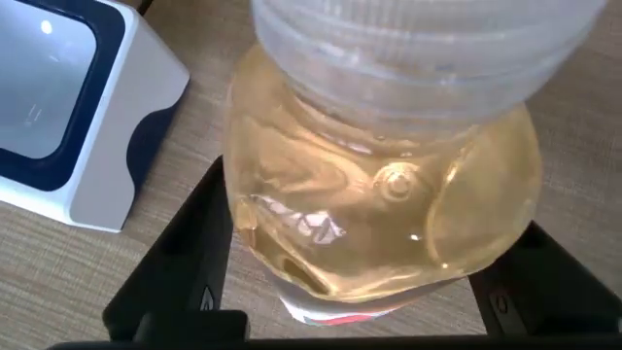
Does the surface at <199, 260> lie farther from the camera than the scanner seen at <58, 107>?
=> no
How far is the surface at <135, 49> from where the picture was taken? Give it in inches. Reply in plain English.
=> The surface at <135, 49> appears at a camera distance of 6 in.
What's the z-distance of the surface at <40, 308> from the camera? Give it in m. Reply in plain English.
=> The distance from the camera to the surface at <40, 308> is 0.18 m.
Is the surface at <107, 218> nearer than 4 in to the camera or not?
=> no
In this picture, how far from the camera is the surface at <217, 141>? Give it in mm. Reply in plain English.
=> Measured from the camera, the surface at <217, 141> is 201 mm away.
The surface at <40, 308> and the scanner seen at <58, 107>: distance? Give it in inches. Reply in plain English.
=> The surface at <40, 308> and the scanner seen at <58, 107> sit about 5 in from each other.
